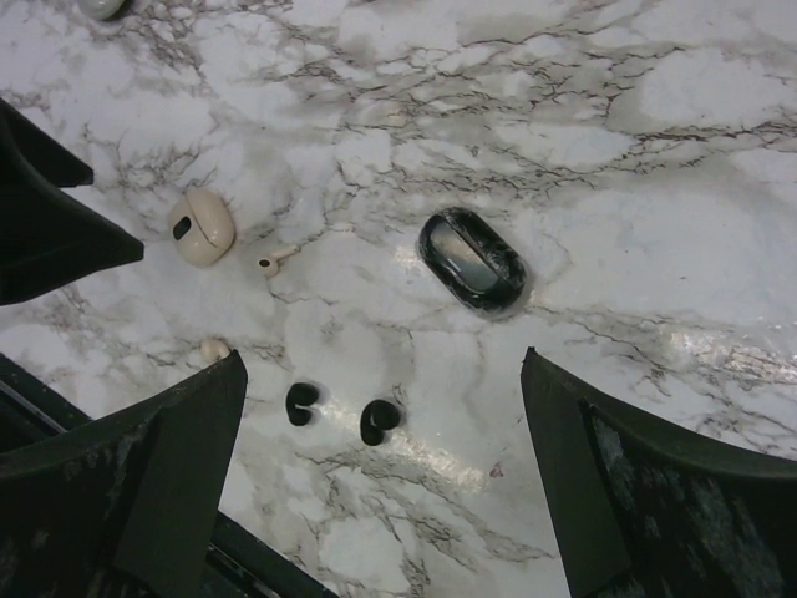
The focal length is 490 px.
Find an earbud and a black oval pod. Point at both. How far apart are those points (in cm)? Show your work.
Earbud: pixel (380, 417), depth ~ 28.1 cm
Black oval pod: pixel (466, 254), depth ~ 25.8 cm
Gap across the image ~ 10.2 cm
Depth gap = 28.1 - 25.8 = 2.3 cm
Straight-line distance = sqrt(gap across the image**2 + depth gap**2) = sqrt(10.2**2 + 2.3**2) = 10.5 cm
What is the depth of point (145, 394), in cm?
36.5
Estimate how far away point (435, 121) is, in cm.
30.5
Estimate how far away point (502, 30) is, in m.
0.30
